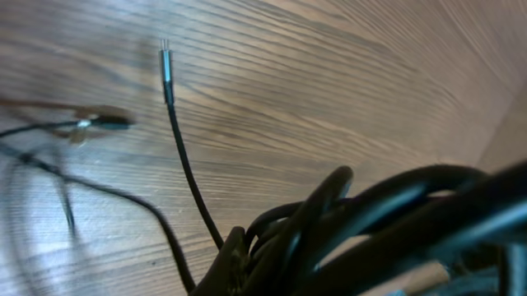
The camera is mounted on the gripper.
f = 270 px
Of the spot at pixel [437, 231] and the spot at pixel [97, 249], the spot at pixel [437, 231] is higher.
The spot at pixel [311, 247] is 199 mm above the table.
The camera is 238 mm above the table.
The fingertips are 178 mm off the table.
